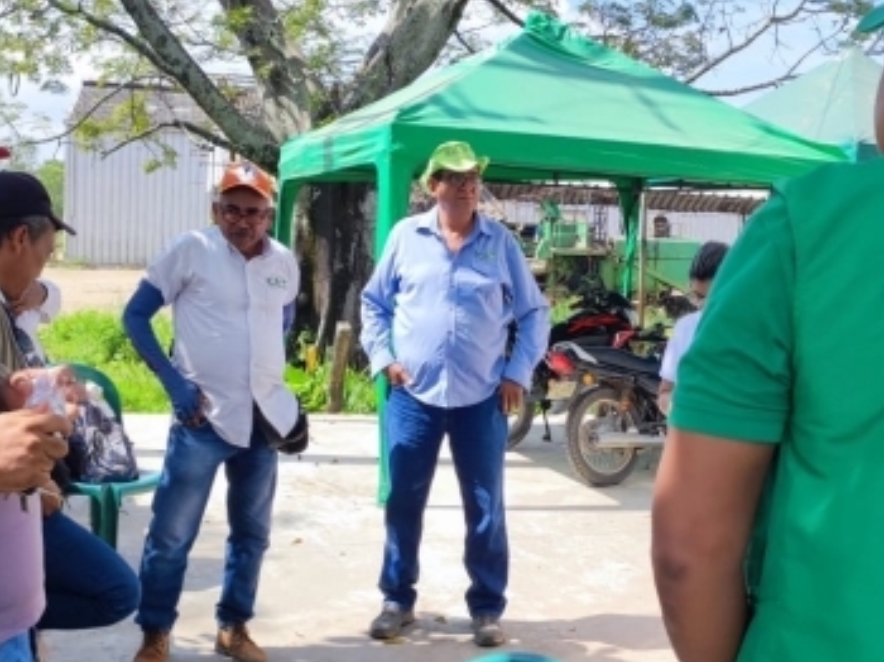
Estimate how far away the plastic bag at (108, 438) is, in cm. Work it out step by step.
Endpoints: (92, 382), (92, 483)
Actual span ≈ 29.2 cm
Span in the image = 483 − 382 = 101 px
Focal length ≈ 1270 px
Depth = focal length × actual span ÷ span in the image = 1270 × 29.2 ÷ 101 = 367.2 cm
